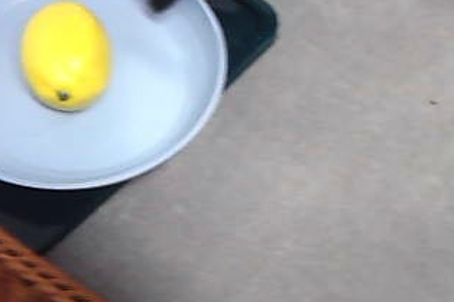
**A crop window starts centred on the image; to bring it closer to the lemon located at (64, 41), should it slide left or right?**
left

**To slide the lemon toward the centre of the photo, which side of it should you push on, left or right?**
left

